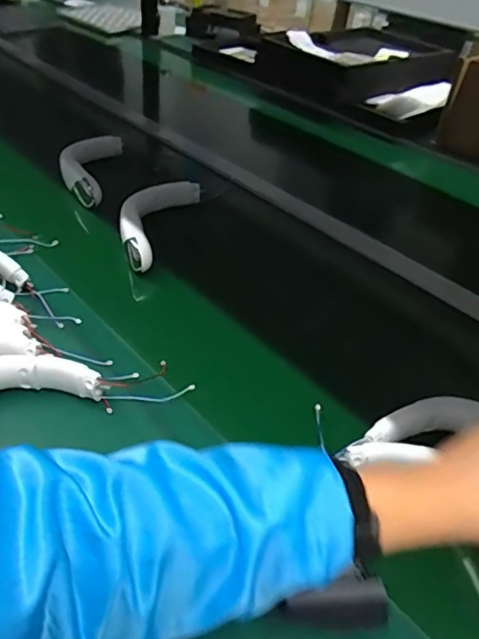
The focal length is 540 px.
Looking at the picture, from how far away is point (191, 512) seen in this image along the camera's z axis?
0.319 meters

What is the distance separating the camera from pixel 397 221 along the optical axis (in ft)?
5.624

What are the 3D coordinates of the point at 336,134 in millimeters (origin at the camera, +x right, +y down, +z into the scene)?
(239, -460, 1341)

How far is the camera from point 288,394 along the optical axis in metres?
1.076

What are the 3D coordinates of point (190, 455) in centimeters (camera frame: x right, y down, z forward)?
(-3.2, 8.6, 34.4)

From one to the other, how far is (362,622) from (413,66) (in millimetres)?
1322

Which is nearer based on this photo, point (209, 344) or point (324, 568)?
point (324, 568)

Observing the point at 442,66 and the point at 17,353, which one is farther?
the point at 442,66

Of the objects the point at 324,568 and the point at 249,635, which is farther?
the point at 249,635

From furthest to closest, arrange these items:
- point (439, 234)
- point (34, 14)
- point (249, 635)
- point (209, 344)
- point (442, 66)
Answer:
point (34, 14) > point (439, 234) > point (442, 66) > point (209, 344) > point (249, 635)

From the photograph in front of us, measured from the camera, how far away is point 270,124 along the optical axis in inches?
58.22

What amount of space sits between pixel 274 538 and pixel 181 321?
27.53 inches

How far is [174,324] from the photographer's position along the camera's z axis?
98.7 cm

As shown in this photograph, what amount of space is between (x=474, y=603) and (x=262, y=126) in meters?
1.283

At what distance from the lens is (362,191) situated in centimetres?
168.7

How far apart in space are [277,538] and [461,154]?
1.114 metres

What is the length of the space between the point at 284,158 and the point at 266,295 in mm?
725

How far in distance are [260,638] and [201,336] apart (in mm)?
651

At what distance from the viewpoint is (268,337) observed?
3.453ft

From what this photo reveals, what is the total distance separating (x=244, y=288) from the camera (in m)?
1.013

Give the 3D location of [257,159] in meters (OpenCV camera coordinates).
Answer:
(0.053, -0.476, 1.602)

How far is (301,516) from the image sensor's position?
328mm

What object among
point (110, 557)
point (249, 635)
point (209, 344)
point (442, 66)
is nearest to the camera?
point (110, 557)
